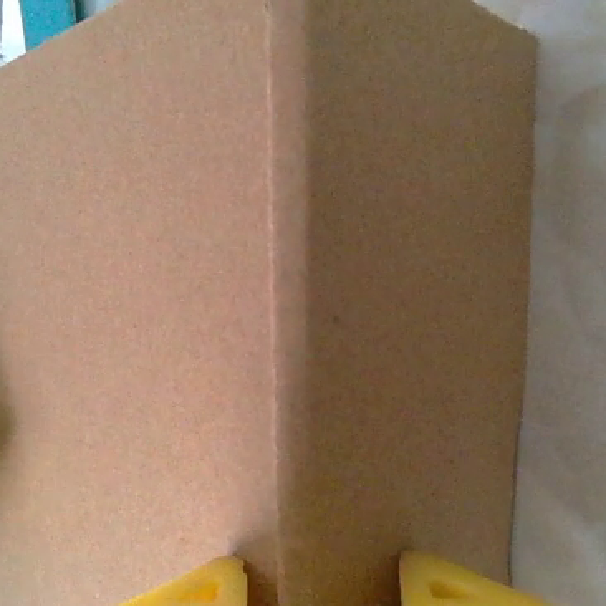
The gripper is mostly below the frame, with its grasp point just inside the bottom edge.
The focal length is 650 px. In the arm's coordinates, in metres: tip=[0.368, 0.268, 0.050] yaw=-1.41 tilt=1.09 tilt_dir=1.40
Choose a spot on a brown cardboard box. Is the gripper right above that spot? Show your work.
Brown cardboard box: pixel (224, 224)
Where the gripper would land: (493, 543)
Error right in the image ≈ -0.002 m
Error up in the image ≈ 0.052 m
Image right, in the arm's axes = (cos(yaw), sin(yaw)) = (cos(-1.41), sin(-1.41)) = (0.160, -0.987)
Image up, in the arm's axes = (-sin(yaw), cos(yaw)) = (0.987, 0.160)
Move = error right * image right + error up * image up = -0.002 * (0.160, -0.987) + 0.052 * (0.987, 0.160) = (0.051, 0.010) m
New position = tip + move = (0.368, 0.268) + (0.051, 0.010) = (0.419, 0.278) m
Length of the move = sqrt(0.051^2 + 0.010^2) = 0.052 m
Lined up (within 0.02 m)? 0.052 >= 0.02, so no
